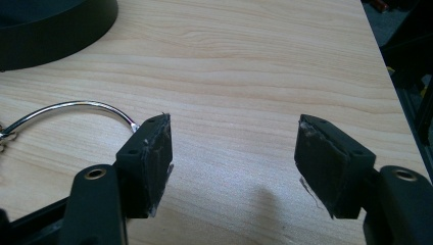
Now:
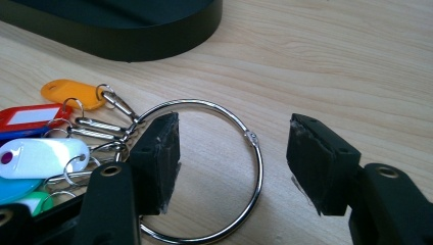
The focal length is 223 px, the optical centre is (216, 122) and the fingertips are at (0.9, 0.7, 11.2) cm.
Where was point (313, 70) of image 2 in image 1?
[210, 56]
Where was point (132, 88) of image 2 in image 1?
[3, 99]
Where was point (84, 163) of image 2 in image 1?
out of view
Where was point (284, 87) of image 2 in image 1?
[180, 76]
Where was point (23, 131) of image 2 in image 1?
out of view
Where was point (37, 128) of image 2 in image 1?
out of view
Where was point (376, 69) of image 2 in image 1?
[271, 49]
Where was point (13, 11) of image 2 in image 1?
out of view
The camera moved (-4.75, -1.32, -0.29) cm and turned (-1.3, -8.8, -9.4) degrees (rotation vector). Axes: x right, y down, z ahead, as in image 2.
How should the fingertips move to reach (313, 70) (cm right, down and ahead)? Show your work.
Match in image 1: (210, 56)
Lens distortion: small
Corrected for the turn = (210, 56) rotated by (1.3, 8.8, 9.4) degrees = (256, 52)
Parallax in x = 256 − 313 = -57 px
Pixels from centre = 256 − 216 = 40 px
Depth = (focal length × move right − pixels from centre × move ahead) ÷ parallax = (223 × (-4.75) − 40 × (-0.29)) ÷ (-57) = (-1059.25 − (-11.6)) ÷ (-57) = -1047.65 ÷ (-57) = 18.4 cm
Right of the camera = (x − centre x) × depth ÷ focal length = (313 − 216) × 18.4 ÷ 223 = 8.0 cm
Down from the camera = (y − centre y) × depth ÷ focal length = (70 − 122) × 18.4 ÷ 223 = -4.3 cm
Offset = (right, down, depth) − fingertips = (8.0, -4.3, 18.4) − (0.9, 0.7, 11.2) = (7.1, -5.0, 7.2) cm
If I closed now, would that point be between the fingertips? no
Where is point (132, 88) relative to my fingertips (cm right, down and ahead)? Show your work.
Match in image 1: (3, 99)
Lens distortion: small
Corrected for the turn = (3, 99) rotated by (1.3, 8.8, 9.4) degrees = (66, 69)
Parallax in x = 66 − 132 = -66 px
Pixels from centre = 66 − 216 = -150 px
Depth = (focal length × move right − pixels from centre × move ahead) ÷ parallax = (223 × (-4.75) − (-150) × (-0.29)) ÷ (-66) = (-1059.25 − 43.5) ÷ (-66) = -1102.75 ÷ (-66) = 16.7 cm
Right of the camera = (x − centre x) × depth ÷ focal length = (132 − 216) × 16.7 ÷ 223 = -6.3 cm
Down from the camera = (y − centre y) × depth ÷ focal length = (88 − 122) × 16.7 ÷ 223 = -2.5 cm
Offset = (right, down, depth) − fingertips = (-6.3, -2.5, 16.7) − (0.9, 0.7, 11.2) = (-7.2, -3.2, 5.5) cm
If I closed now, would that point be between the fingertips? no
